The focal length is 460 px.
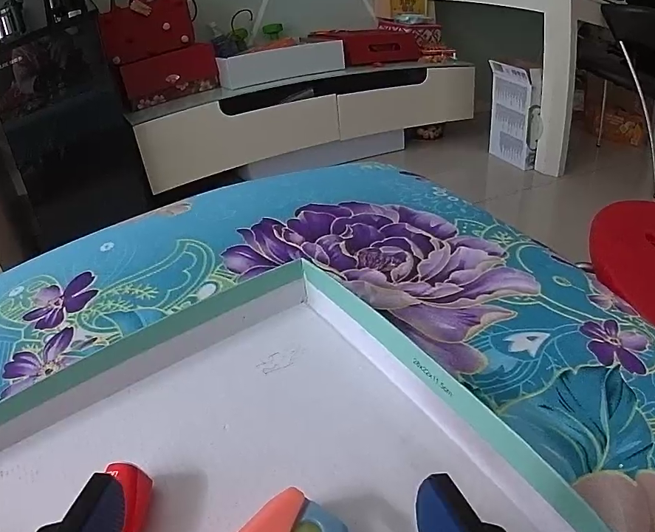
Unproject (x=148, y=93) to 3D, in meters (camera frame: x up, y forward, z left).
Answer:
(0.569, 1.281, 0.535)

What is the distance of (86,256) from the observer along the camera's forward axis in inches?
14.02

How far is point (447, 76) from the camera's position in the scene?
63.63 inches

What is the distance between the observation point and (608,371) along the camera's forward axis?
0.706 ft

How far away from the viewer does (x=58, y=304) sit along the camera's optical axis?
1.010 ft

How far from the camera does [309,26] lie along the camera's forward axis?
5.334 feet

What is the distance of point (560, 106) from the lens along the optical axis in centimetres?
141.4

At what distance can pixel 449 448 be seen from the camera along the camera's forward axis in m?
0.19

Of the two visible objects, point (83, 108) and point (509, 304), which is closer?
point (509, 304)

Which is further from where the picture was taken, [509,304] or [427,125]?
[427,125]

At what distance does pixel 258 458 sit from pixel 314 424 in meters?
0.03

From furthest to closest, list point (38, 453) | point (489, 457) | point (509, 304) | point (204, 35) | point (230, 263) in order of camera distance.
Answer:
point (204, 35) → point (230, 263) → point (509, 304) → point (38, 453) → point (489, 457)

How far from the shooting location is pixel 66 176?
1.08 metres

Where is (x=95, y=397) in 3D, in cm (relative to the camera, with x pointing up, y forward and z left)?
(-7.1, 22.4, 13.1)

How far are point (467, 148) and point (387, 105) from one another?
0.43 metres

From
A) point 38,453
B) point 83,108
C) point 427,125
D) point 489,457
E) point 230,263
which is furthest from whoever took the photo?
point 427,125

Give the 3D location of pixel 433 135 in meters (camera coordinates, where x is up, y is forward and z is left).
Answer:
(0.554, 1.808, -0.444)

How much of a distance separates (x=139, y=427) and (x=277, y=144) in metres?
1.29

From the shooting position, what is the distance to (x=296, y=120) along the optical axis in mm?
1396

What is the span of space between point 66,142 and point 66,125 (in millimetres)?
46

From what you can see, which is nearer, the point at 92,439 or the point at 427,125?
the point at 92,439

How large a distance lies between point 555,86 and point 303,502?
1665 millimetres

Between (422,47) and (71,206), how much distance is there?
1402 mm
